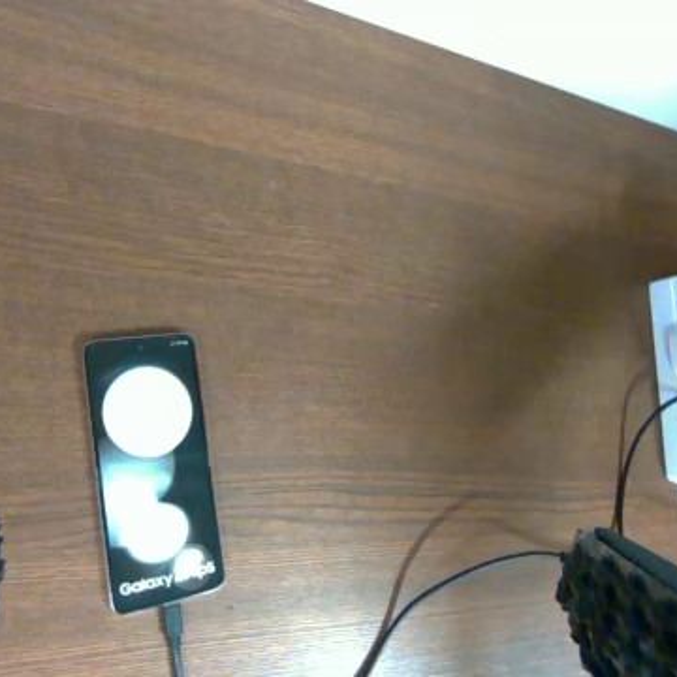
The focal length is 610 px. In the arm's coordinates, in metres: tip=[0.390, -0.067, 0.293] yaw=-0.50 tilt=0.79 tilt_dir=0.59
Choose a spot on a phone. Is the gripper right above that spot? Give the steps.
Phone: at (140, 367)
Spot straight below the gripper: (77, 496)
Gap right in the picture ≈ 0.030 m
Gap up in the picture ≈ 0.080 m
Picture right, in the arm's axes = (cos(yaw), sin(yaw)) = (cos(-0.50), sin(-0.50)) = (0.878, -0.479)
Picture up, in the arm's axes = (-sin(yaw), cos(yaw)) = (0.479, 0.878)
Move = gap right × picture right + gap up × picture up = 0.030 × (0.878, -0.479) + 0.080 × (0.479, 0.878) = (0.065, 0.056) m
Target = tip + move = (0.390, -0.067) + (0.065, 0.056) = (0.455, -0.011) m
Distance to move = √(0.065² + 0.056²) = 0.086 m
Lined up (within 0.02 m)? 0.086 ≥ 0.02, so no
